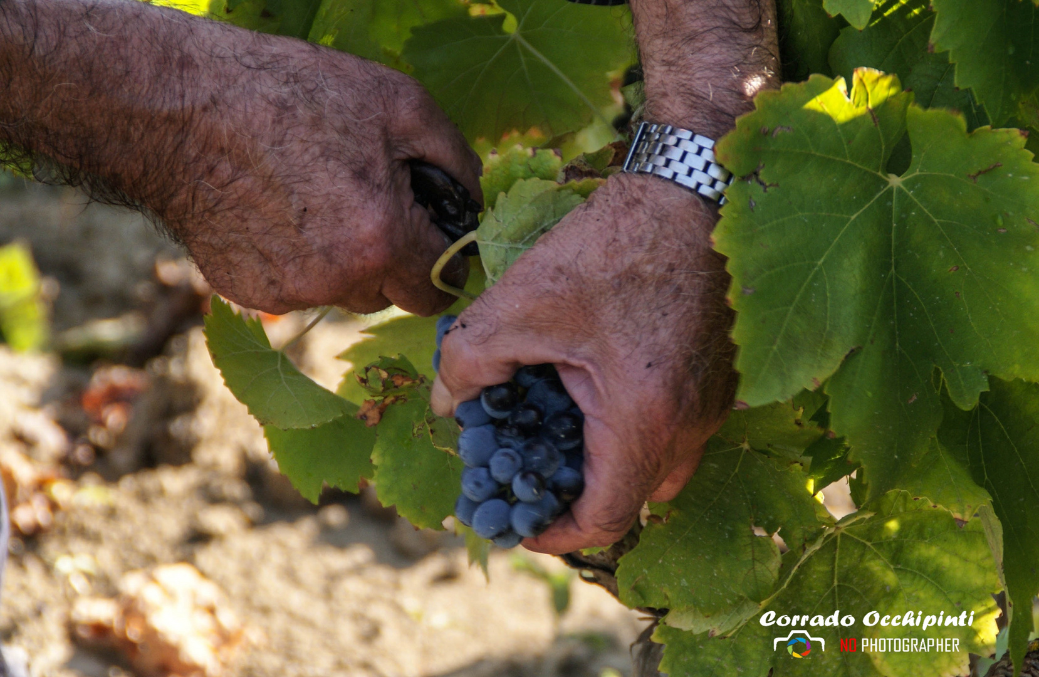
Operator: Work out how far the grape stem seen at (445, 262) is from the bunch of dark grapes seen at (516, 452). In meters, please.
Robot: The bunch of dark grapes seen at (516, 452) lies at a distance from the grape stem seen at (445, 262) of about 0.116 m.
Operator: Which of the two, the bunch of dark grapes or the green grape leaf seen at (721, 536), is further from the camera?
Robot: In this photo, of the bunch of dark grapes and the green grape leaf seen at (721, 536), the more distant one is the green grape leaf.
